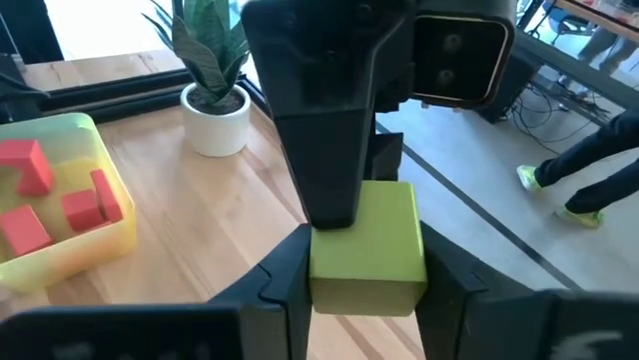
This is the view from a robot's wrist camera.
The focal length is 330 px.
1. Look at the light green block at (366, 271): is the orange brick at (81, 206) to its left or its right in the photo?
left
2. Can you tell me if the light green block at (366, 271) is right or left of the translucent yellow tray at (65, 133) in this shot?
right
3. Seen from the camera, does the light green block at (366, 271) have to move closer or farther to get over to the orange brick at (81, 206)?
farther
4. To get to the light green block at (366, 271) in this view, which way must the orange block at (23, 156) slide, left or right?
right
